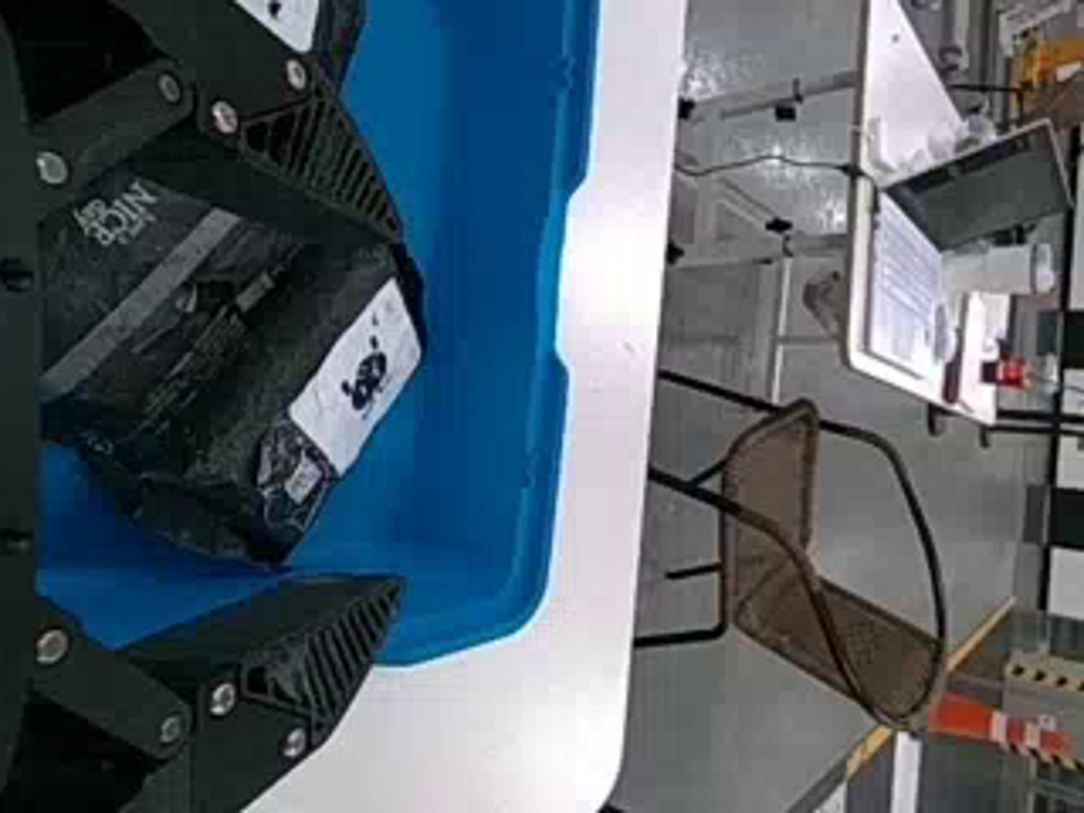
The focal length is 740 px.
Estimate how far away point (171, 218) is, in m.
0.230
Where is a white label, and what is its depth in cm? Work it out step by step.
Position in the image: (347, 398)
Edges: (316, 443), (408, 313)
Size in the image = √((408 - 316)² + (443 - 313)²) = 159 px
Actual size ≈ 6.3 cm
Depth = focal length × actual size / size in the image = 740 × 6.3 / 159 = 29.3 cm
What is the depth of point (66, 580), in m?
0.236
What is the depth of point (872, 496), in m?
3.644
